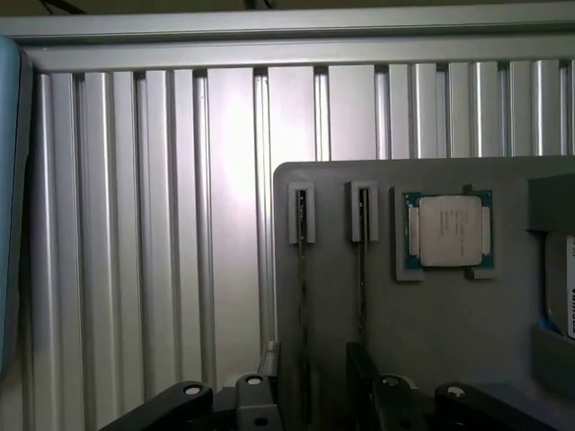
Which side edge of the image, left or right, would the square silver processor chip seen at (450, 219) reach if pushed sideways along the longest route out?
left
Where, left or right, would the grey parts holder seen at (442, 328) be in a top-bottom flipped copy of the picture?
right
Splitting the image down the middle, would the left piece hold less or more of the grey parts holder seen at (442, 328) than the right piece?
less
